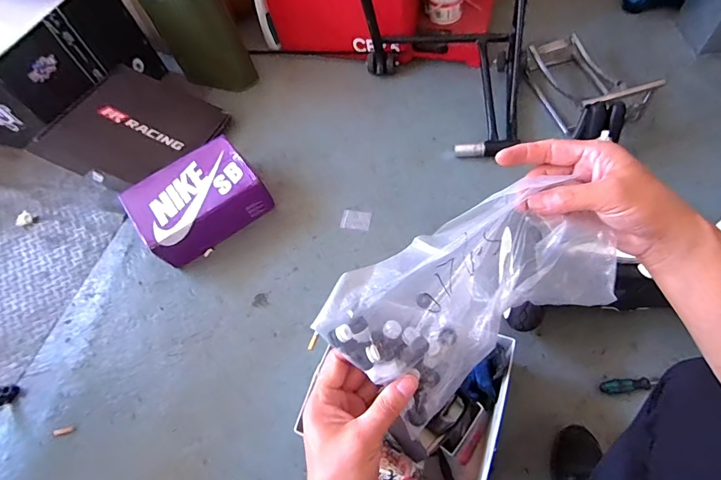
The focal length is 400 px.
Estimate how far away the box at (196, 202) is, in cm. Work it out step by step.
Edges: (141, 238), (254, 171)
True size ≈ 36.1 cm
Size in pixels = √((254 − 141)² + (238 − 171)²) = 131 px
Distance = focal length × true size / size in pixels = 400 × 36.1 / 131 = 110.2 cm
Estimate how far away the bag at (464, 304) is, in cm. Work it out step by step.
Edges: (329, 345), (573, 178)
True size ≈ 25.9 cm
Size in pixels = √((573 − 329)² + (345 − 178)²) = 296 px
Distance = focal length × true size / size in pixels = 400 × 25.9 / 296 = 35.0 cm
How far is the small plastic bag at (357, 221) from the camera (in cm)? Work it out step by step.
Edges: (341, 218), (370, 222)
True size ≈ 8.2 cm
Size in pixels = √((370 − 341)² + (222 − 218)²) = 29 px
Distance = focal length × true size / size in pixels = 400 × 8.2 / 29 = 113.1 cm
